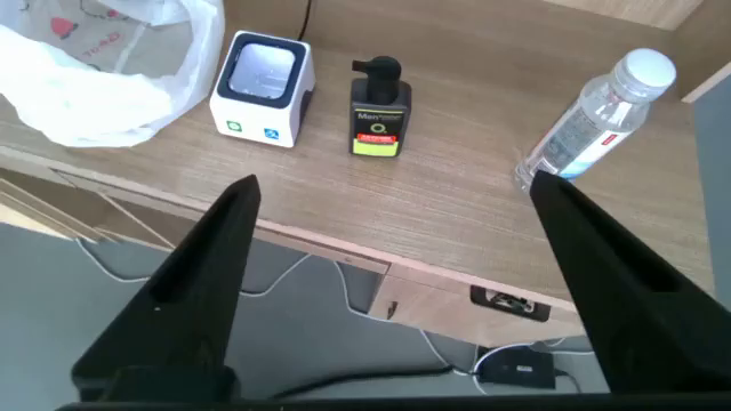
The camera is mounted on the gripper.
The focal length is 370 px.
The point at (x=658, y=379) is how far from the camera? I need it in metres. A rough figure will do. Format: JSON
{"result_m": 0.07}
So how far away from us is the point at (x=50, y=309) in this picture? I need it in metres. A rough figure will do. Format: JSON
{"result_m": 0.97}
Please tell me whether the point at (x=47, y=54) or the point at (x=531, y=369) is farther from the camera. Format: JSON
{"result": "point at (x=531, y=369)"}
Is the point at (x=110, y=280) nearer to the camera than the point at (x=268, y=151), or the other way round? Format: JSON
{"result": "point at (x=268, y=151)"}
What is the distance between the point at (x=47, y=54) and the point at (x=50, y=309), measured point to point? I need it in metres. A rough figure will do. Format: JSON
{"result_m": 0.92}
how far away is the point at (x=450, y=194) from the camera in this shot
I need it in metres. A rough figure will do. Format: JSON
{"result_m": 0.41}
